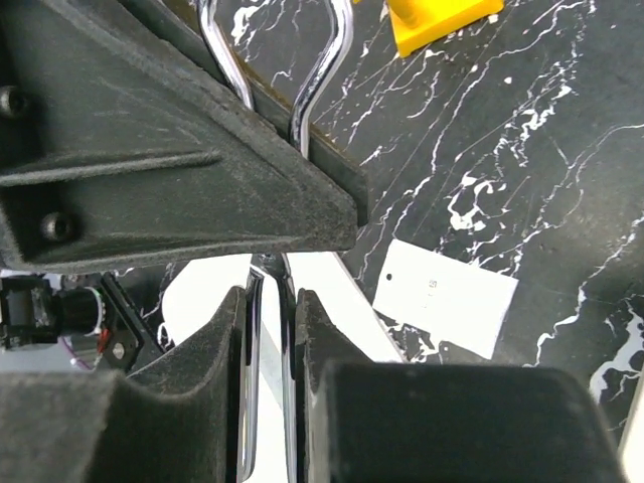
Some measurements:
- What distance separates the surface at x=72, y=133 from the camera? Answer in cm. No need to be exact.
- roughly 10 centimetres
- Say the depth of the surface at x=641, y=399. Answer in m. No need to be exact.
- roughly 0.15 metres
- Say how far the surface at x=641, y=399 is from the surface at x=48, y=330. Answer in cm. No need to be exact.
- roughly 54 centimetres
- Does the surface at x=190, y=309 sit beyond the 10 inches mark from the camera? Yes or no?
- yes
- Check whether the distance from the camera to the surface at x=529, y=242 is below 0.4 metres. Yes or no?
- yes
